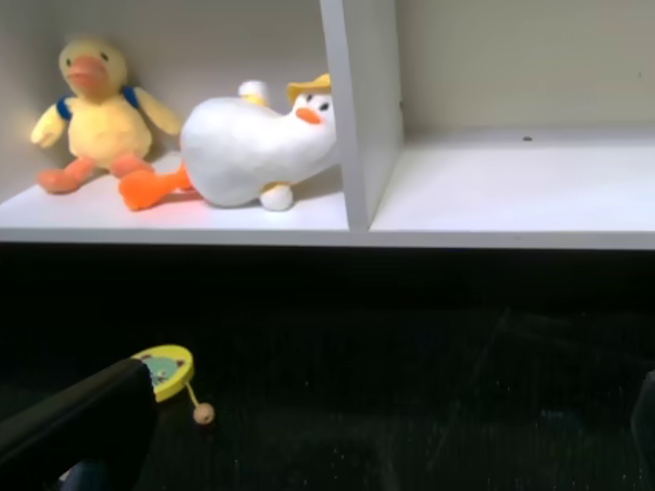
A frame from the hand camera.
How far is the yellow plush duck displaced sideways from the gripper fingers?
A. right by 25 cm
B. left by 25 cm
B. left by 25 cm

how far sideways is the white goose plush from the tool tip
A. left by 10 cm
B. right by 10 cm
A. left by 10 cm

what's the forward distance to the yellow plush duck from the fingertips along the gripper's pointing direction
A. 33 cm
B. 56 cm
A. 33 cm

